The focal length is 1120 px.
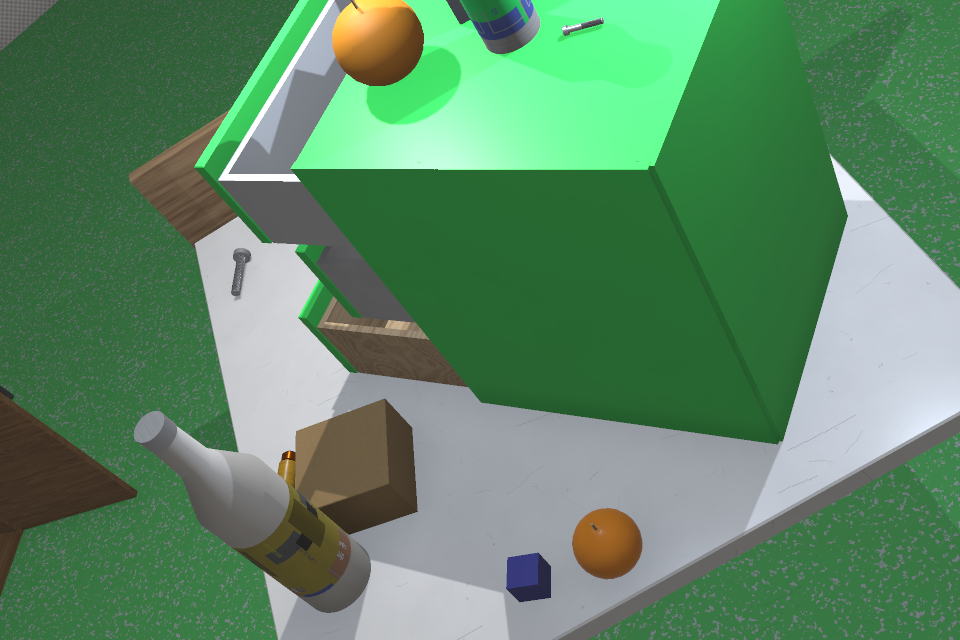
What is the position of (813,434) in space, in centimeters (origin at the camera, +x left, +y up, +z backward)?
(-29.5, -10.1, -98.9)

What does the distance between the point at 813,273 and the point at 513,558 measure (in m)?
0.380

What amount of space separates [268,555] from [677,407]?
0.392m

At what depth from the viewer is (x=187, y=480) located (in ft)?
3.110

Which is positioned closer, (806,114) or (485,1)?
(485,1)

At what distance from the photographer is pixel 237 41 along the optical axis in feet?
10.836

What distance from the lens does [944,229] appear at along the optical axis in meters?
1.876

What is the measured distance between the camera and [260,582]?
2.070 meters

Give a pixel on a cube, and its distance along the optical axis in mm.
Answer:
(528,577), 993 mm

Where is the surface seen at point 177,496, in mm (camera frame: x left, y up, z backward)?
(621, -362, -2296)

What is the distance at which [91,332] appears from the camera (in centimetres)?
276.4

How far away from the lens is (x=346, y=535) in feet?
3.584

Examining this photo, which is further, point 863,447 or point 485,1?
point 863,447

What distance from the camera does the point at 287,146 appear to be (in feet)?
3.494

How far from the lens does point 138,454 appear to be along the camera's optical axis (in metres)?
2.424

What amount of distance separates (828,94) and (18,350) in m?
2.042

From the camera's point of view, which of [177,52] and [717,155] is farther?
[177,52]

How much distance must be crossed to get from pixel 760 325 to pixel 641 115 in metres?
0.246
